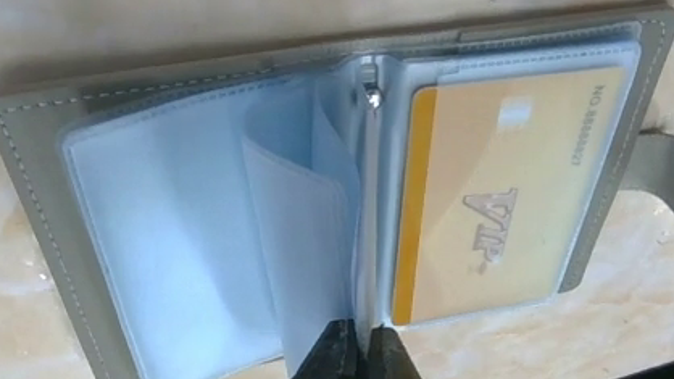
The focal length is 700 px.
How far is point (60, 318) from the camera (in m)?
0.196
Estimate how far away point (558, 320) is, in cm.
26.5
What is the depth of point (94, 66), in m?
0.145
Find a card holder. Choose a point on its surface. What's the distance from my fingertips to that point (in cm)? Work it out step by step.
Where the fingertips would meet: at (359, 345), depth ~ 14.9 cm
Card holder: at (279, 191), depth ~ 15.6 cm
Forward = object depth - fingertip depth = 15.6 - 14.9 = 0.7 cm
Right of the fingertips ~ -1.8 cm
Down from the fingertips ~ -3.4 cm
Straight-line distance = sqrt(forward**2 + right**2 + down**2) = sqrt(0.7**2 + (-1.8)**2 + (-3.4)**2) = 3.9 cm
